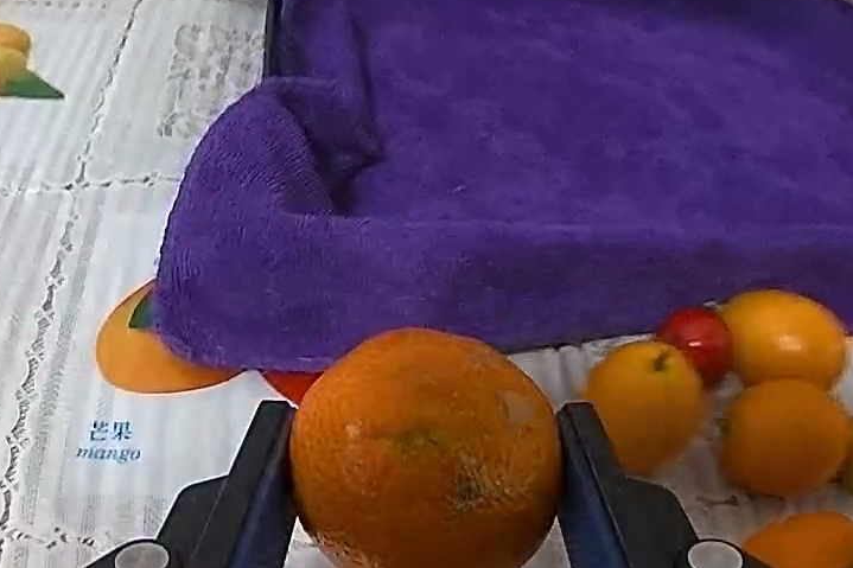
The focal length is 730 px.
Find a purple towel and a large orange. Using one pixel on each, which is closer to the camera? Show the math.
Purple towel: pixel (507, 138), depth ≈ 26.6 cm
Large orange: pixel (427, 459), depth ≈ 9.4 cm
Comparison: 9.4 < 26.6
Answer: large orange
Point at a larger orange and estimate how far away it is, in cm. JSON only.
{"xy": [783, 336], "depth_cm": 19.1}
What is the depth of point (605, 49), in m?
0.33
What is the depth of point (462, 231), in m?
0.18
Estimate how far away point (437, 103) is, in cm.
27.4
